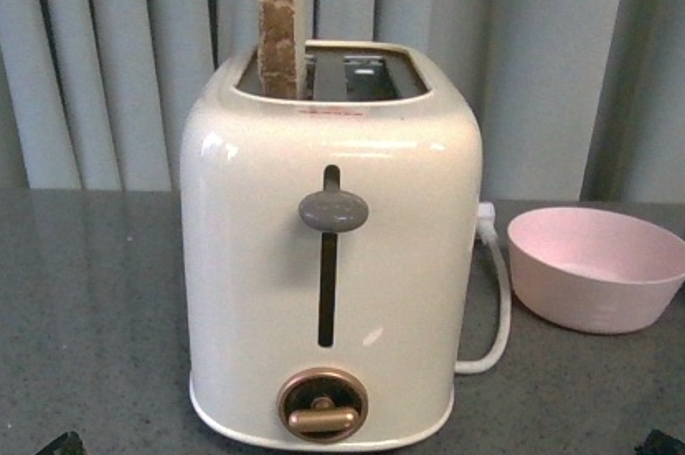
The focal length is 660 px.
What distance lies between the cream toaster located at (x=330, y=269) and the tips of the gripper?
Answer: 158 mm.
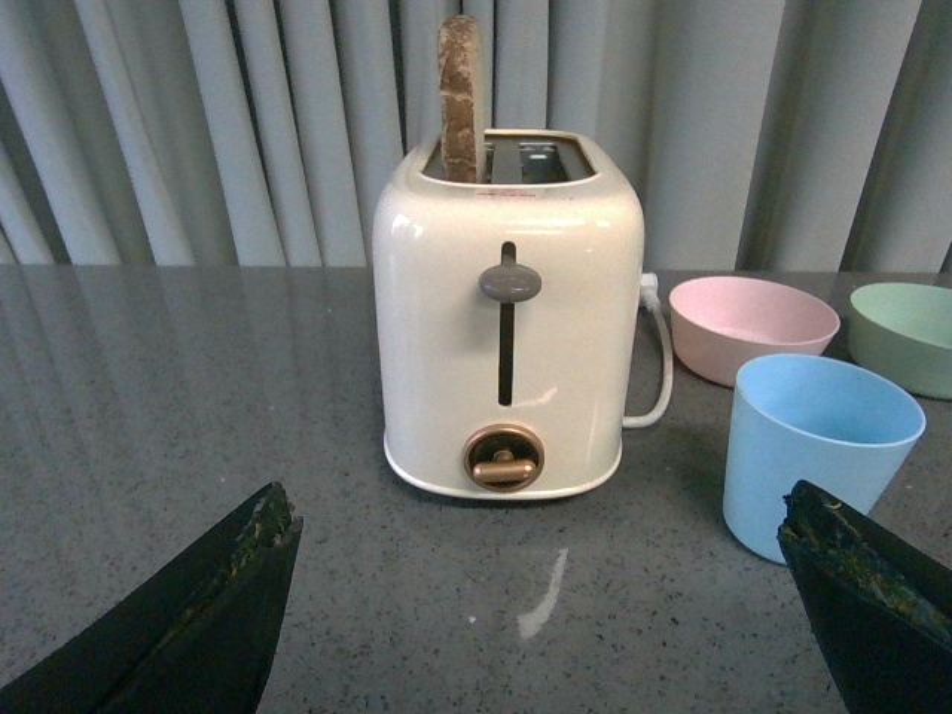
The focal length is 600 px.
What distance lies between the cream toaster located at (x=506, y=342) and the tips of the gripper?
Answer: 160 mm.
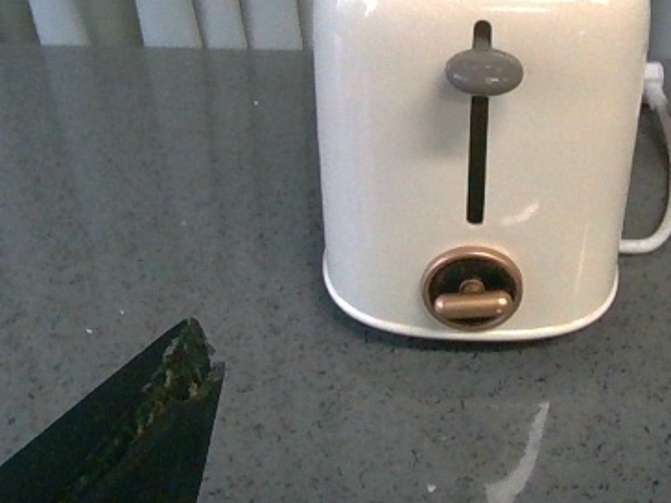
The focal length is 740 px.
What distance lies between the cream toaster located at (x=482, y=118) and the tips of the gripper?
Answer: 155 mm.
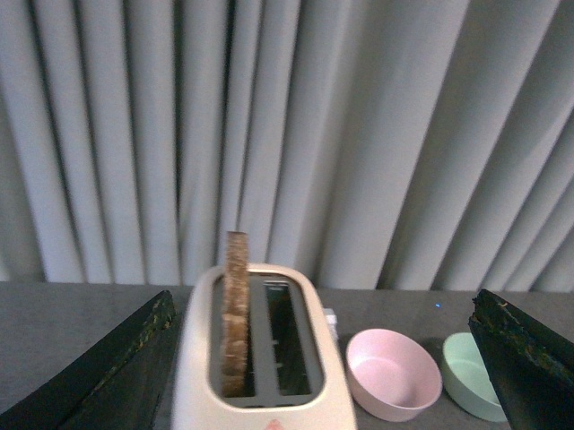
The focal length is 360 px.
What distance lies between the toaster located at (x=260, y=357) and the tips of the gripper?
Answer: 210 mm.
